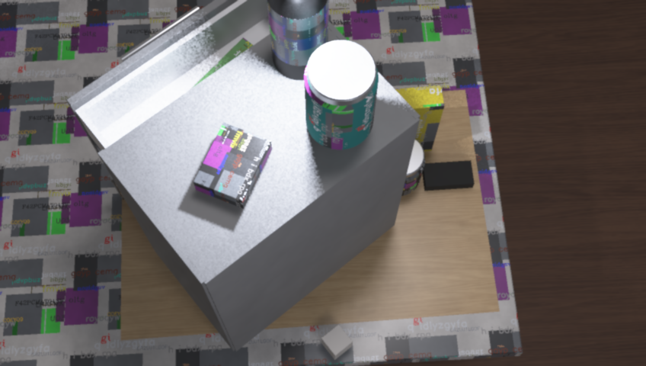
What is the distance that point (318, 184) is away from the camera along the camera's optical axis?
1.122 meters

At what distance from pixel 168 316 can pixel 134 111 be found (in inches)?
15.52

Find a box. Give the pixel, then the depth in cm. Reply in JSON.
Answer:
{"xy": [448, 175], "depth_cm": 156.3}

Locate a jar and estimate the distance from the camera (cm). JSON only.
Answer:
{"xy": [340, 94], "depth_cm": 101.7}

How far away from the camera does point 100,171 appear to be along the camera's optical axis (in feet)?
5.210

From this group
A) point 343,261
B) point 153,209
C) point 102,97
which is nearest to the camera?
point 153,209

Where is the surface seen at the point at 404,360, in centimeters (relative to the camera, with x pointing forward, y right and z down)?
(146.7, 13.8, 29.7)

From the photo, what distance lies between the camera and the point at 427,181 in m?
1.559

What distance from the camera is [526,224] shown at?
2394mm

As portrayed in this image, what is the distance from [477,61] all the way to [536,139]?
0.880m

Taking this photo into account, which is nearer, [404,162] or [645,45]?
[404,162]

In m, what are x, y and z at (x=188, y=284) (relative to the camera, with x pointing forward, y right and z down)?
(1.308, -0.201, 0.151)

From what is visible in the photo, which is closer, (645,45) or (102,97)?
(102,97)

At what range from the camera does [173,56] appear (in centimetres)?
123.9

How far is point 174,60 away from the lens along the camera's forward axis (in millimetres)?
1249

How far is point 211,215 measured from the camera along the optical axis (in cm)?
110.6

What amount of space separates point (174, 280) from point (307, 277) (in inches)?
10.09

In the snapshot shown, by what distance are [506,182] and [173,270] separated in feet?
4.189

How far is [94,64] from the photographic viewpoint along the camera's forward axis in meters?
1.671
